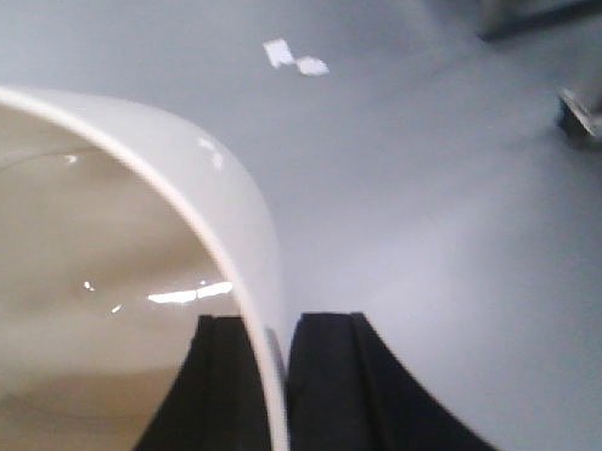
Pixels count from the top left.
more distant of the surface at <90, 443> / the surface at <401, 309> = The surface at <401, 309>.
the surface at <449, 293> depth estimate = 113.3cm.
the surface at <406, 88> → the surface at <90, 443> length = 124.3cm.
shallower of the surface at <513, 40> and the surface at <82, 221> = The surface at <82, 221>.
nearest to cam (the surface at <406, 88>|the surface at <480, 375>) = The surface at <480, 375>.
